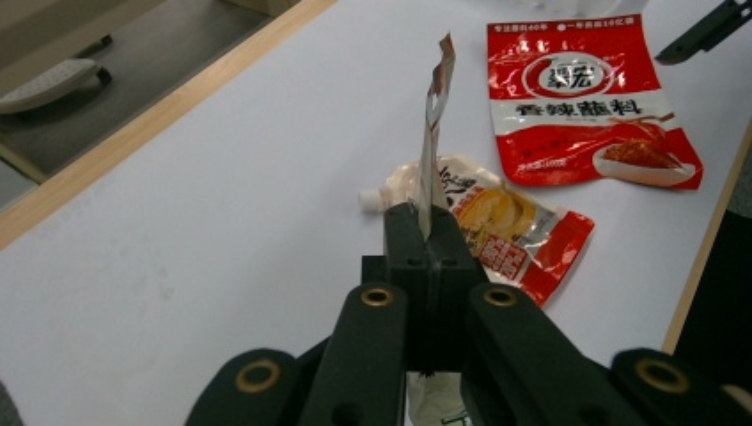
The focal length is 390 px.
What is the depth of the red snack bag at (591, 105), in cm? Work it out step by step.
True span ≈ 15.4 cm
Edge pixels: (492, 112), (665, 101)
Span in pixels = √((665 - 492)² + (112 - 101)²) = 173 px
Distance from the camera = focal length · true span / span in pixels = 390 · 15.4 / 173 = 34.7 cm
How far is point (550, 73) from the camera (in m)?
0.396
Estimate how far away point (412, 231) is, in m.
0.103
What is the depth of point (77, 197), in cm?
39.4
